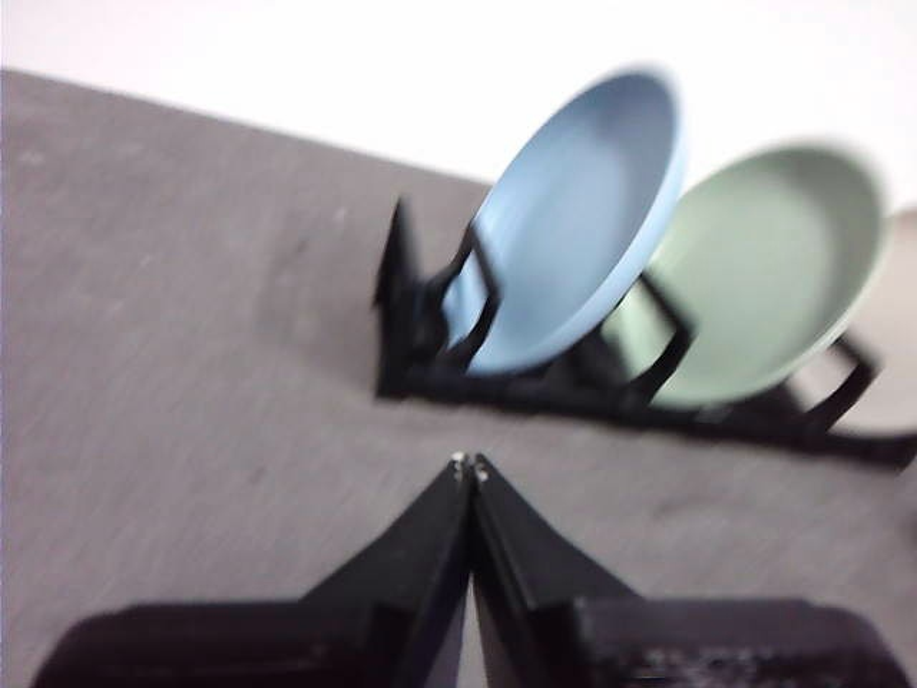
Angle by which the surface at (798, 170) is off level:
80°
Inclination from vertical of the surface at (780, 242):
28°
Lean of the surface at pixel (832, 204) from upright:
5°
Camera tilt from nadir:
59°
